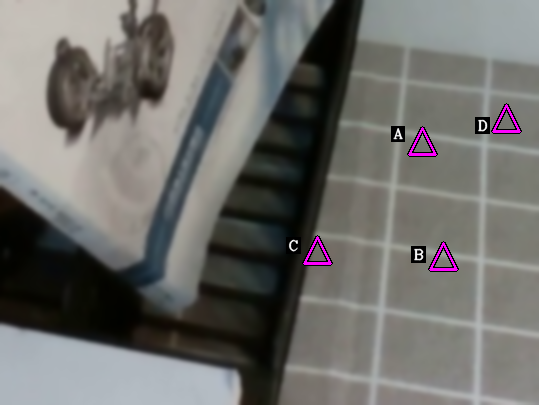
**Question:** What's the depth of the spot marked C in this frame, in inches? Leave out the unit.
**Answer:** 21.1

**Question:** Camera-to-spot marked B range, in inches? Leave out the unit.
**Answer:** 21.3

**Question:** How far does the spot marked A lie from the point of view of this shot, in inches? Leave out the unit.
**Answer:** 23.1

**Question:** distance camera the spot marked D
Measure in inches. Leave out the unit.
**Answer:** 23.6

